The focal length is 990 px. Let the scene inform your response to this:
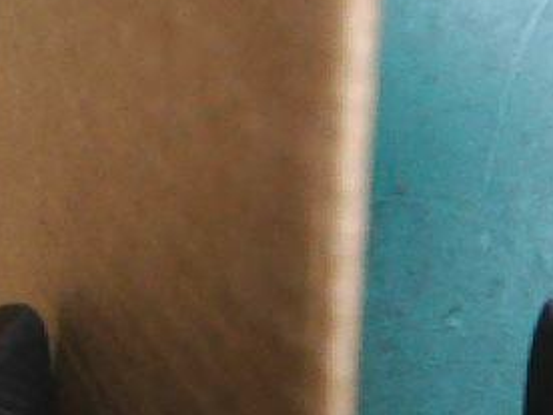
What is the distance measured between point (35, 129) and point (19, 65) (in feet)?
0.040

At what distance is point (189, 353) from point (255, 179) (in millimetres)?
24

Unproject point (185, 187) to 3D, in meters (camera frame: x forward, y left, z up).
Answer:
(0.096, 0.009, 0.002)

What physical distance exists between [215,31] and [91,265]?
1.79 inches

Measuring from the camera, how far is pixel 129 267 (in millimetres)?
111

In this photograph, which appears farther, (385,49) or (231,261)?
(385,49)

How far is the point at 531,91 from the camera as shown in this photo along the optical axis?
0.167m

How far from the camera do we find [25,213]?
0.151 metres

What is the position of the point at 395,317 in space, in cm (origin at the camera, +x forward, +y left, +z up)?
(18.2, -2.2, -2.0)

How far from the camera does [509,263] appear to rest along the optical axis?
17.8 centimetres

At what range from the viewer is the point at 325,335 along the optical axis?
0.080 m

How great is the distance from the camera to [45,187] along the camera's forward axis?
0.139 metres

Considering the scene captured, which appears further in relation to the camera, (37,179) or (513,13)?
(513,13)

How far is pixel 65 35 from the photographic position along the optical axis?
124 mm

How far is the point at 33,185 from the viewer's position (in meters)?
0.146

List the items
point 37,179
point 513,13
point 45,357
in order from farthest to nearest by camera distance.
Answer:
point 513,13 → point 37,179 → point 45,357

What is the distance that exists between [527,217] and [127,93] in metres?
0.092

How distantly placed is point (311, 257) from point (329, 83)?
1.4 cm

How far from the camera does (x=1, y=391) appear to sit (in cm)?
10.4

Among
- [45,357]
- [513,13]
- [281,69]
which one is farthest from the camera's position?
[513,13]

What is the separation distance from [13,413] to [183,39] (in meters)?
0.045

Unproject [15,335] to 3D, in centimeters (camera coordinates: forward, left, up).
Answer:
(11.0, 2.8, -1.4)

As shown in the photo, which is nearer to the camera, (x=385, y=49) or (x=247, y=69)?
(x=247, y=69)
